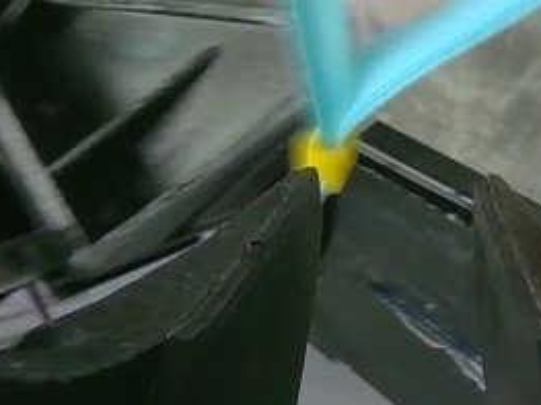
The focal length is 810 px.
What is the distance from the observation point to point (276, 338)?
118mm

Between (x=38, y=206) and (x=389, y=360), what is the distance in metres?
0.27

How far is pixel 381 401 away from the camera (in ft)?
1.47

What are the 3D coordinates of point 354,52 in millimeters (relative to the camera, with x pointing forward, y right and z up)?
(133, 14, 25)

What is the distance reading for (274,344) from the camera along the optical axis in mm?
116

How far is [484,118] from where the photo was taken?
342 mm

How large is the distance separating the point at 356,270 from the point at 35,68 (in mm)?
266

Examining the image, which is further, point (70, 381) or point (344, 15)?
point (344, 15)

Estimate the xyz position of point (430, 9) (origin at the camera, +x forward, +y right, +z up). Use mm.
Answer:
(125, 25, 31)

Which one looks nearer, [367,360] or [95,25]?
[95,25]

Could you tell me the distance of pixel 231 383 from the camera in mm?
93

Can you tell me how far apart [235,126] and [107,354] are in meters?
0.11

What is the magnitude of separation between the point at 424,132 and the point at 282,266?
0.27m

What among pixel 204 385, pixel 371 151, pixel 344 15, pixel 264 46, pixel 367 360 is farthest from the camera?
pixel 367 360

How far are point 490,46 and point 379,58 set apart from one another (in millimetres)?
217

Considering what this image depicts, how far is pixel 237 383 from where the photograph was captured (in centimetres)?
9.7

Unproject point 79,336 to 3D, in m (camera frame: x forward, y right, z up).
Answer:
(0.083, -0.018, -0.012)

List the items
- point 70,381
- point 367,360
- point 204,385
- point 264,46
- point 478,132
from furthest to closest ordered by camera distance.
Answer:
1. point 367,360
2. point 478,132
3. point 264,46
4. point 204,385
5. point 70,381

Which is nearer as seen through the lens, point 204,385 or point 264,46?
point 204,385

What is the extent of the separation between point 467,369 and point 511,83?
138 mm

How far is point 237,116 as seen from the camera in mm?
180

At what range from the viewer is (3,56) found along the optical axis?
0.20m

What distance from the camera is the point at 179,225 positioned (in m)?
0.19
